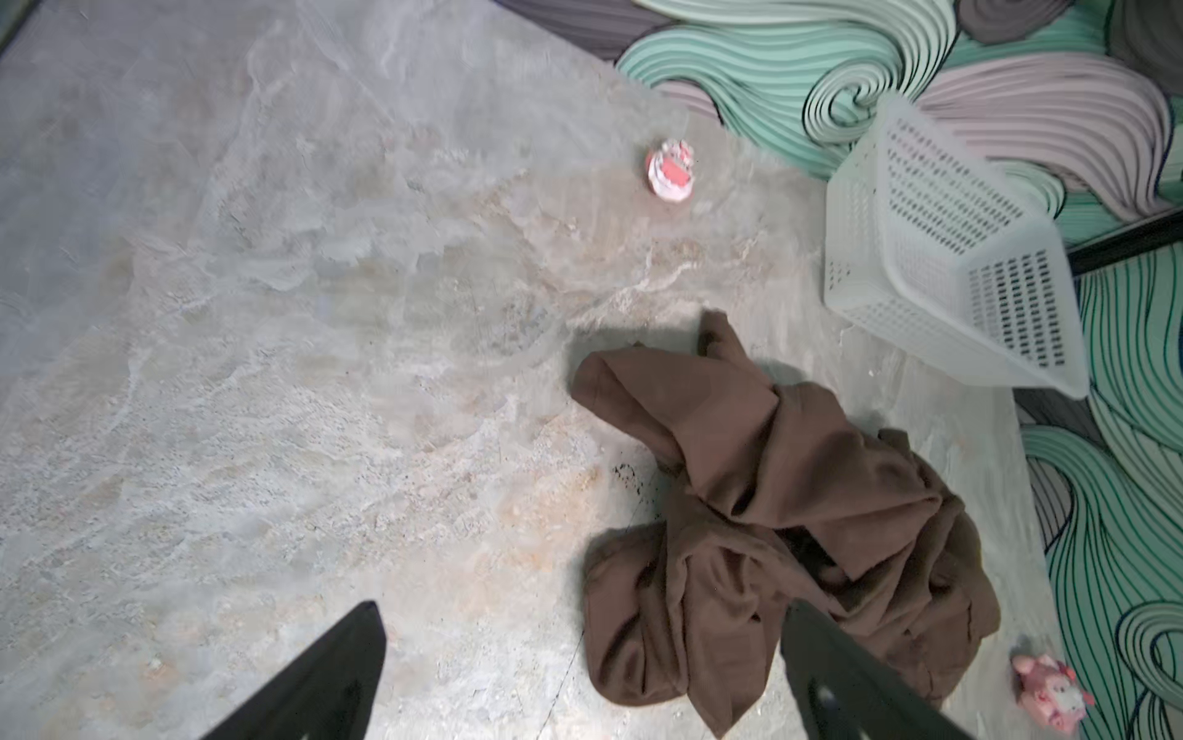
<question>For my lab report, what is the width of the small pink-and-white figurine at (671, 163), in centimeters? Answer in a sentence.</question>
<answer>From the image, the width of the small pink-and-white figurine at (671, 163) is estimated at 4.7 centimeters.</answer>
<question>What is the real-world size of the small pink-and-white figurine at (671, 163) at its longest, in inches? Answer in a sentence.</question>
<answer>The estimated length of the small pink-and-white figurine at (671, 163) is 2.6 inches.</answer>
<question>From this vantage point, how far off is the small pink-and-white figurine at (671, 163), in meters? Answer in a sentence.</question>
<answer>The estimated depth of the small pink-and-white figurine at (671, 163) from the camera is 0.416 meters.</answer>
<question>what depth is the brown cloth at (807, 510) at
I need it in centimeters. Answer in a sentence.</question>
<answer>The brown cloth at (807, 510) appears at a camera distance of 33.7 centimeters.</answer>
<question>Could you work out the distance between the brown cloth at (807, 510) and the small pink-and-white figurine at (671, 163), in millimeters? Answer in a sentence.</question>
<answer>Measured point to point, the brown cloth at (807, 510) and the small pink-and-white figurine at (671, 163) are 326 millimeters apart.</answer>
